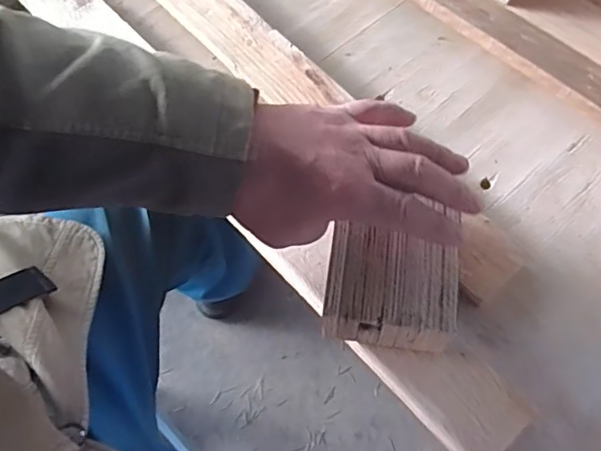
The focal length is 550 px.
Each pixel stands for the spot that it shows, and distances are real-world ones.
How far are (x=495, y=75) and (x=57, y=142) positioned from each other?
42.4cm

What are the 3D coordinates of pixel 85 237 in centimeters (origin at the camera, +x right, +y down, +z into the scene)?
(-21.3, 1.2, 54.7)

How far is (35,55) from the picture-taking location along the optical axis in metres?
0.297

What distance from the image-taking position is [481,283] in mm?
451

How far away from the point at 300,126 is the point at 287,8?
0.303m

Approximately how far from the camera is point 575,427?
411mm

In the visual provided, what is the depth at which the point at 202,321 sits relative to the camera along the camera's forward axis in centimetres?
111.4

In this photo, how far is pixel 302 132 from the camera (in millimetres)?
346

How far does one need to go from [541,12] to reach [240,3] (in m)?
0.309

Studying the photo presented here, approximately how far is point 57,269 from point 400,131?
340 mm

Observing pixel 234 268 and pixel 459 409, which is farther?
pixel 234 268

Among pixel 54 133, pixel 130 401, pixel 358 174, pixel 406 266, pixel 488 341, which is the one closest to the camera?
pixel 54 133

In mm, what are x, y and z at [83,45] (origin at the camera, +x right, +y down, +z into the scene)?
(-123, -102, 313)

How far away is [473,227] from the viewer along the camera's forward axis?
18.17 inches

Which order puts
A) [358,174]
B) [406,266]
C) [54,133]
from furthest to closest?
[406,266] > [358,174] > [54,133]

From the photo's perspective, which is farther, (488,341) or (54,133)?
(488,341)

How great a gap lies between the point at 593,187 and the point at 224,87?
0.353 meters

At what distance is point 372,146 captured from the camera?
0.350 m

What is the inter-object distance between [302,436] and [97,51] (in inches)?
33.79

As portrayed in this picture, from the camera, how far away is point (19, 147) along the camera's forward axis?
0.980 feet

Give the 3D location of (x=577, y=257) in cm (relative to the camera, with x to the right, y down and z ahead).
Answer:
(23.4, 2.7, 47.1)

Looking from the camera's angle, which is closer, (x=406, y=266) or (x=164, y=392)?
(x=406, y=266)

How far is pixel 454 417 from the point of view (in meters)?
0.404
